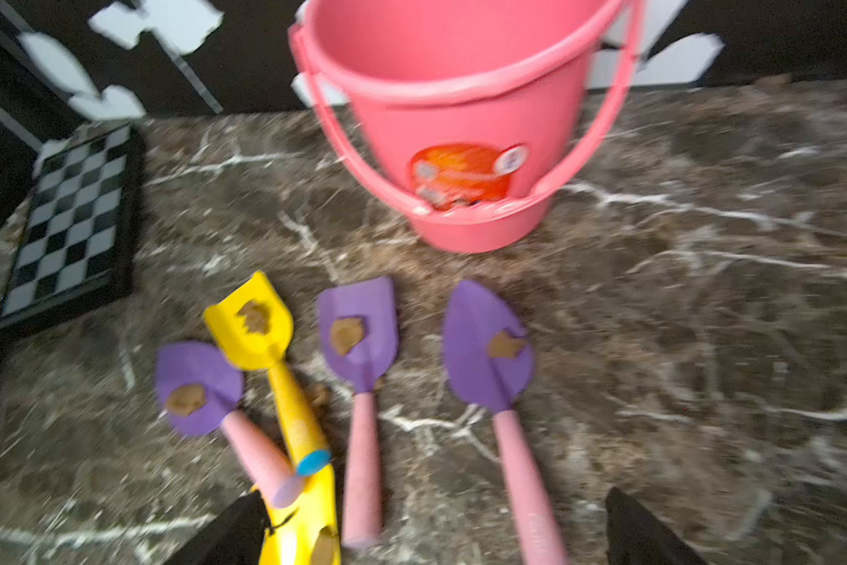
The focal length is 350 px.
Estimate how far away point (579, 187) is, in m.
0.360
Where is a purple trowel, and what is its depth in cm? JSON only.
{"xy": [357, 314], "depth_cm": 32.6}
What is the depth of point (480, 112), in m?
0.201
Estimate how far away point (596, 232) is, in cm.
33.5
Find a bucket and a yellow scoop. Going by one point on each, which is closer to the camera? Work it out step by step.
Bucket: pixel (451, 146), depth: about 22.3 cm
Yellow scoop: pixel (249, 323), depth: about 34.9 cm
Compare the depths: 22.3 < 34.9
Closer: bucket
